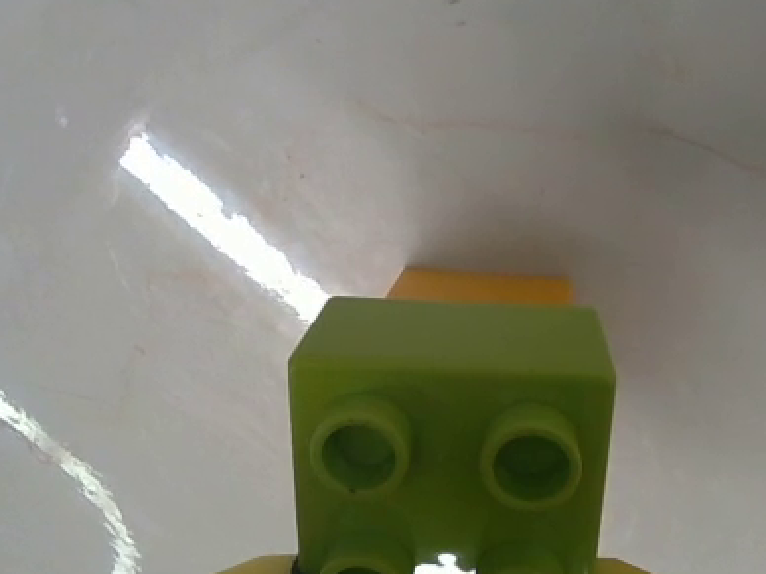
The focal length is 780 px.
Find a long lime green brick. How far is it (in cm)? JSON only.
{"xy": [455, 419], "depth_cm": 7.4}
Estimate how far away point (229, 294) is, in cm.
15.6
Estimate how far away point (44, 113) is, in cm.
14.8
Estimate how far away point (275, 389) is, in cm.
16.2
